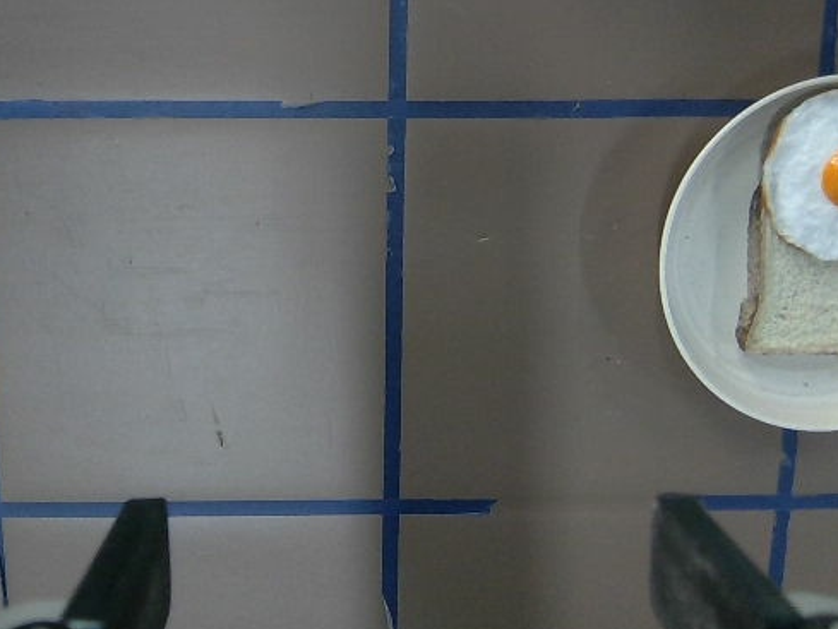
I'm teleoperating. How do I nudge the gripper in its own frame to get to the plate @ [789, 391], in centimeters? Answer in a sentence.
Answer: Measured from the fingertips in the gripper's own frame, the plate @ [789, 391] lies 24.6 cm right, 6.9 cm down and 29.9 cm forward.
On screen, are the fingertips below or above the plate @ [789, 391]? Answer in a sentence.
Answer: In the shot, the fingertips are below the plate @ [789, 391].
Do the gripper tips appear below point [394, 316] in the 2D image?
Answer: Yes.
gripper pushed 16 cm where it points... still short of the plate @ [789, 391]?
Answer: Yes
